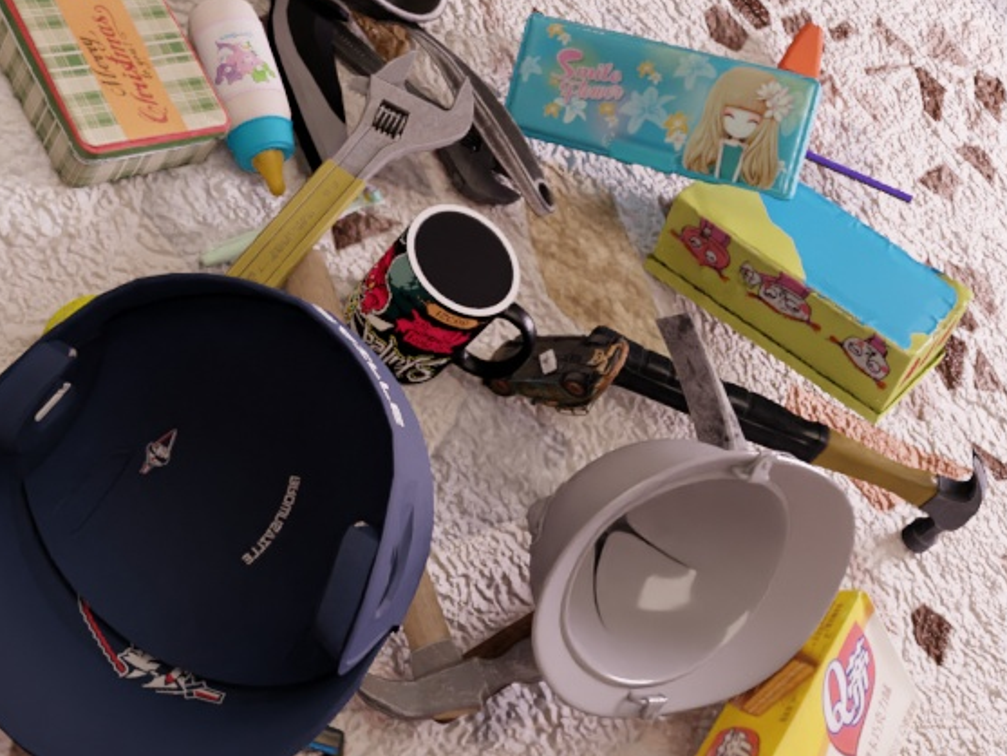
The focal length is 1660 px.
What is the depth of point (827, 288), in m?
1.224
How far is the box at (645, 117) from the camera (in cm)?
127.6
